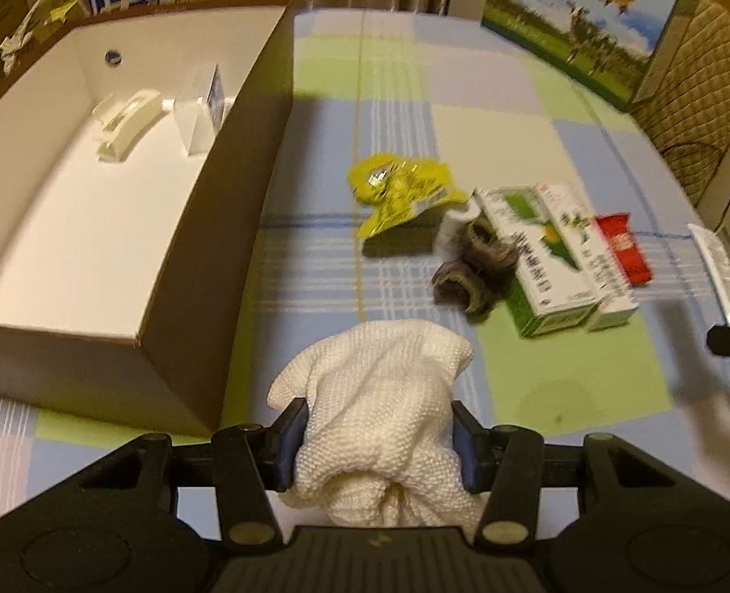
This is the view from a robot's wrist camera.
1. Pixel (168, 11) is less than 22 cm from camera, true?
No
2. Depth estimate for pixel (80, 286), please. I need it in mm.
273 mm
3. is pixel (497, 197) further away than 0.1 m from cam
Yes
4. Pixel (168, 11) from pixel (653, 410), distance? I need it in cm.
52.8 cm
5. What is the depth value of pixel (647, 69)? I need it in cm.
41.4 cm
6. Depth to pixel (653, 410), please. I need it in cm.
25.0 cm
